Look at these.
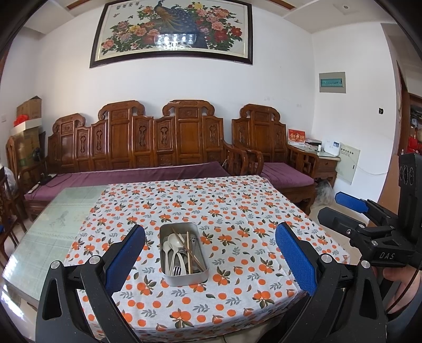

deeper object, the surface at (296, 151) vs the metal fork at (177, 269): the surface at (296, 151)
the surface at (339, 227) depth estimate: 11.2 cm
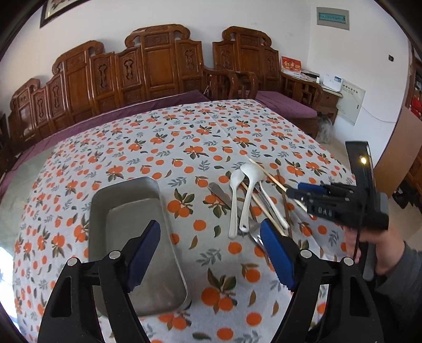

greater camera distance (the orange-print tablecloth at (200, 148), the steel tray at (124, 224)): the orange-print tablecloth
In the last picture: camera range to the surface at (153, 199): 28.5 cm
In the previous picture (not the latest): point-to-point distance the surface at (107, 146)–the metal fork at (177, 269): 149.0 cm
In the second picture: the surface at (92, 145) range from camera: 44.1 cm
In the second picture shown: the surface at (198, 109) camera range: 60.9 cm
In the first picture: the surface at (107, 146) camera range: 138.1 cm
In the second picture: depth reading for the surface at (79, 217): 24.6 cm
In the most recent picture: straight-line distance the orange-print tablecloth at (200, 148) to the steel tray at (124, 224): 26.0 cm
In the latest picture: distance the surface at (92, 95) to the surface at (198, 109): 100.6 cm
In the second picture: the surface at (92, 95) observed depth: 89.7 cm
